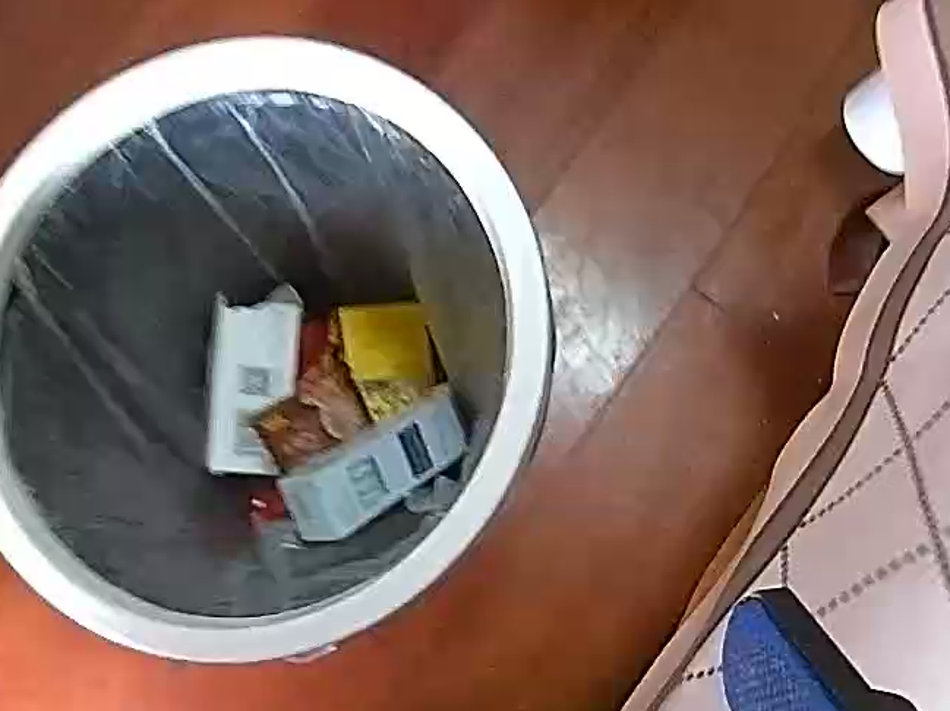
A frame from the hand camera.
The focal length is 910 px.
Width-wise, the white-rimmed trash bin seen at (2, 223) comes in at 251 mm.
The distance separating the white-rimmed trash bin seen at (2, 223) and the thin liner seen at (119, 252) is roughly 80 mm.
